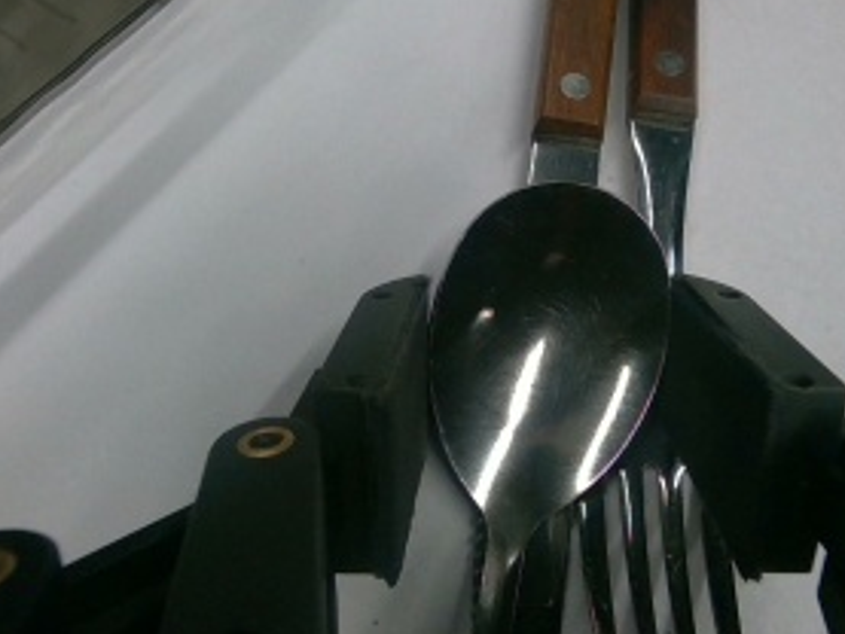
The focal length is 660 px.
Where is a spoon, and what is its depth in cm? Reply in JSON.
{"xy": [547, 324], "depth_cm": 9.1}
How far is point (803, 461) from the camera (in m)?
0.070
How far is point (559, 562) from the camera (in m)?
0.086
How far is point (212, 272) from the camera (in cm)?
11.7
